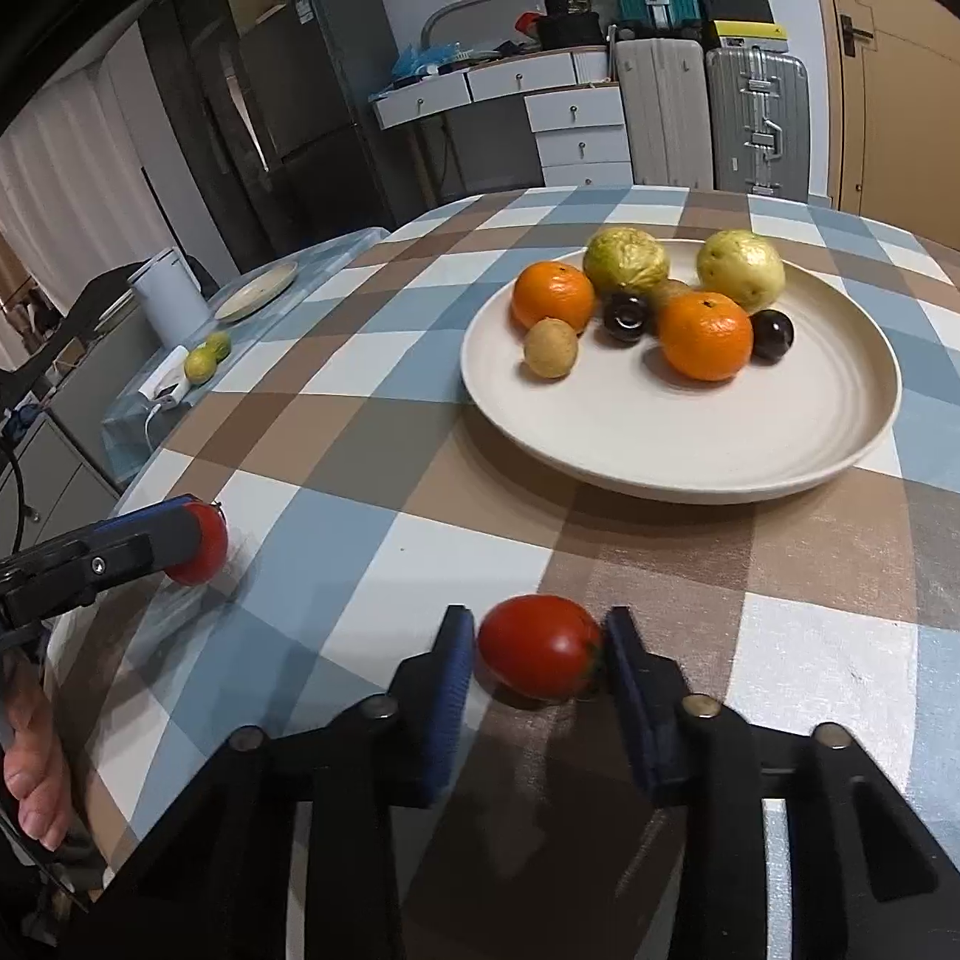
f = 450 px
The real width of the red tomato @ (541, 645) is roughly 3 centimetres.
